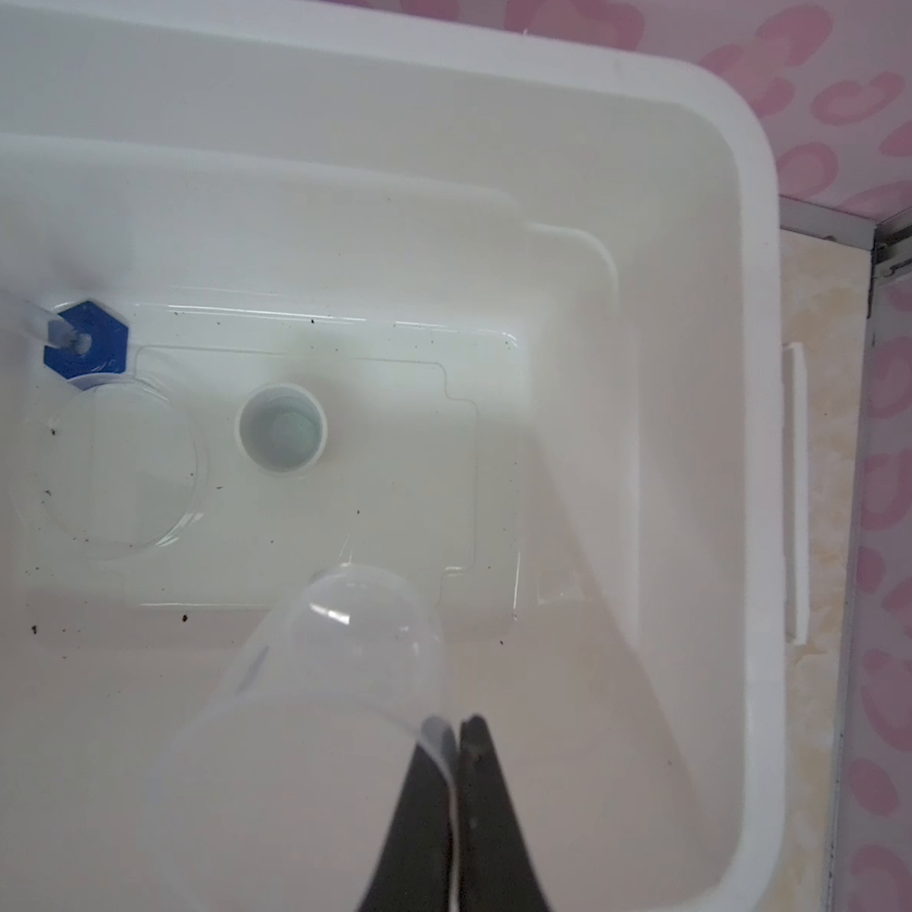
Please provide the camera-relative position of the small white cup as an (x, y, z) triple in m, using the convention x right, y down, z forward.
(-0.086, -0.013, 0.267)
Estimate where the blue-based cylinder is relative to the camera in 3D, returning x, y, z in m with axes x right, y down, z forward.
(-0.192, -0.058, 0.272)
